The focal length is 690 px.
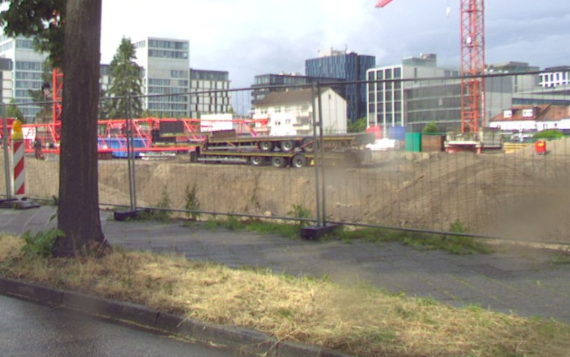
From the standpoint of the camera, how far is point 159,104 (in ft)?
34.8

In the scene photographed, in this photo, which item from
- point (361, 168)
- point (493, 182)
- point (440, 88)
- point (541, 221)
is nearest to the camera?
point (440, 88)

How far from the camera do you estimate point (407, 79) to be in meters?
8.56

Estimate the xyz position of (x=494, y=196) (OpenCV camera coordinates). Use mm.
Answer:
(8286, 644, 30203)

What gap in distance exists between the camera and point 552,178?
37.4 meters

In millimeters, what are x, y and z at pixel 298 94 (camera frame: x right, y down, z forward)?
(165, -1094, 9318)

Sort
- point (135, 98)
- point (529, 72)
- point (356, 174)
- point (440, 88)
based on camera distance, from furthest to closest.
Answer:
1. point (356, 174)
2. point (135, 98)
3. point (440, 88)
4. point (529, 72)

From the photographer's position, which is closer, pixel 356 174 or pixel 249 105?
pixel 249 105

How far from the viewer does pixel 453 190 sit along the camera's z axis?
31.6 meters

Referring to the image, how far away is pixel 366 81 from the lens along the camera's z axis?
8761mm

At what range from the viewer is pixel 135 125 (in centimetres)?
1082

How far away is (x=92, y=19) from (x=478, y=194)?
25.9 m

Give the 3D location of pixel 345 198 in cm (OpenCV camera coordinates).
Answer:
(283, 93, 3492)

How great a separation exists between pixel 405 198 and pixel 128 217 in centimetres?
2343

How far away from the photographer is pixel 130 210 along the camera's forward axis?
11.7 metres

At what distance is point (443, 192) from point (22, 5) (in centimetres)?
2512

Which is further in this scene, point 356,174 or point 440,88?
point 356,174

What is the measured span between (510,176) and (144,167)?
2369 centimetres

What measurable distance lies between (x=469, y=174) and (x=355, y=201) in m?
5.33

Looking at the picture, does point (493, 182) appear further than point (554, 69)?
Yes

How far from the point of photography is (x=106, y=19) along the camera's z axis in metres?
7.15

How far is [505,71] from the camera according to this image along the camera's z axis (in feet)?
26.0

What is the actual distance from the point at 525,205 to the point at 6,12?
24539 millimetres
